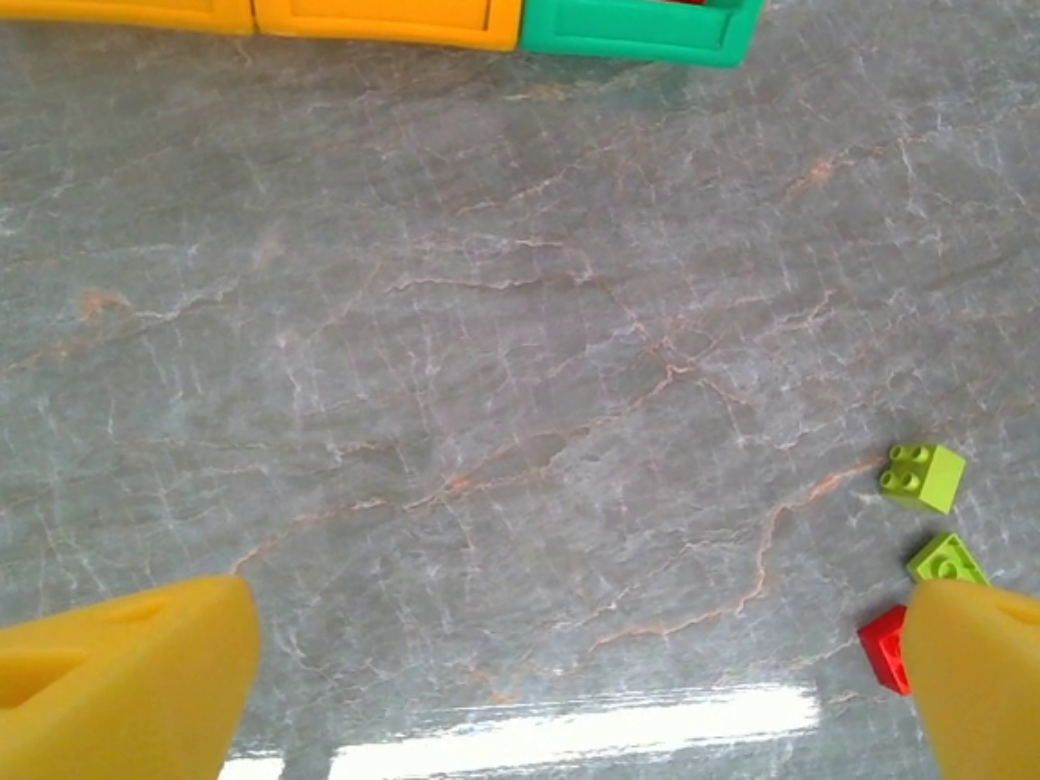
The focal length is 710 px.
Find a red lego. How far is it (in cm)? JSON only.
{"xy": [881, 634], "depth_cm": 36.7}
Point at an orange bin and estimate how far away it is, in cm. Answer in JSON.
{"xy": [299, 0], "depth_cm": 31.8}
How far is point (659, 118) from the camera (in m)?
0.396
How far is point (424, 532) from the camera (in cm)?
33.6
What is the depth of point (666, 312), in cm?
38.0
